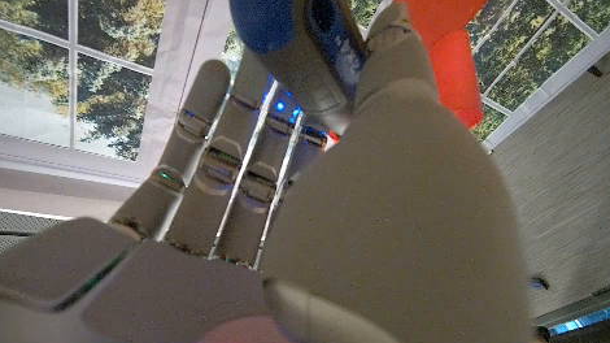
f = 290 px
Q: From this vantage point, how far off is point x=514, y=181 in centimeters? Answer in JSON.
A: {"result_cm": 179.2}
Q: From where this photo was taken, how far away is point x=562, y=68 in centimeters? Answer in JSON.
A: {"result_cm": 79.8}
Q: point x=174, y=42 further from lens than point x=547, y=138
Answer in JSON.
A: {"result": false}
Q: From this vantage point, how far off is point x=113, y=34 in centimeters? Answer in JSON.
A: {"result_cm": 42.8}
